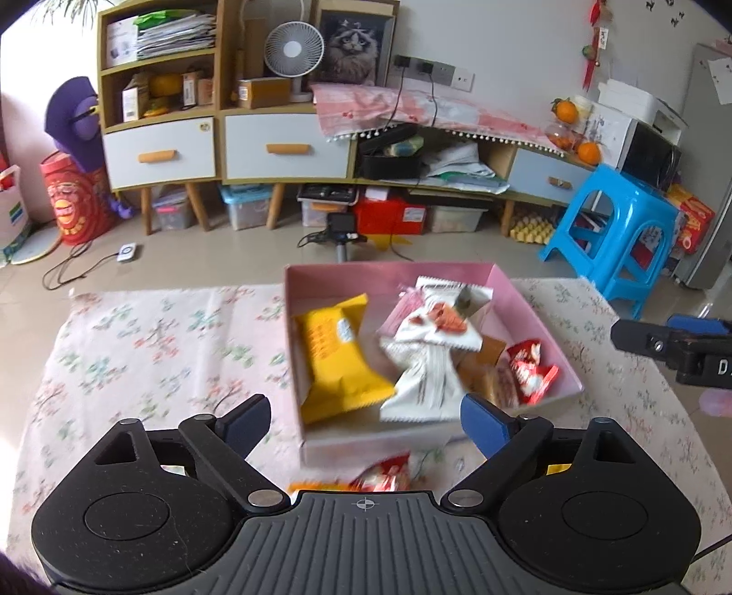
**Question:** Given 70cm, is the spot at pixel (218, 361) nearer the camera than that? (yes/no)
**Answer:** Yes.

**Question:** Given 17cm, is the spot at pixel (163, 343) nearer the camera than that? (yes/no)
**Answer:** No.

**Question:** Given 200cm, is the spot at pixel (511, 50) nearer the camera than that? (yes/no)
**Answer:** Yes.

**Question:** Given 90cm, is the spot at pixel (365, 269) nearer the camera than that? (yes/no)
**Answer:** Yes.

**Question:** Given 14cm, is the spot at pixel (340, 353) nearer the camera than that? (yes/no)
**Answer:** No.

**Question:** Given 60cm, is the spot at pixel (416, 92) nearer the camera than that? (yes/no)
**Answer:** No.

